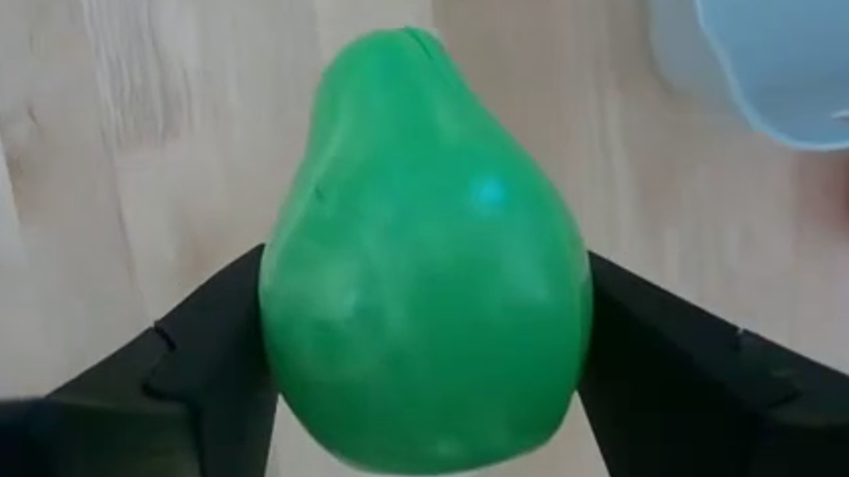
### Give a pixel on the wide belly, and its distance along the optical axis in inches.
(531,323), 3.0 in

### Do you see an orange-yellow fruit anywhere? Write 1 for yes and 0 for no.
0

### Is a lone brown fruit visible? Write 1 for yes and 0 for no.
0

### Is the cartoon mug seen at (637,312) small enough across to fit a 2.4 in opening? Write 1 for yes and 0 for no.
I don't see any cartoon mug in this image.

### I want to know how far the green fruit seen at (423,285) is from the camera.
2.9 in

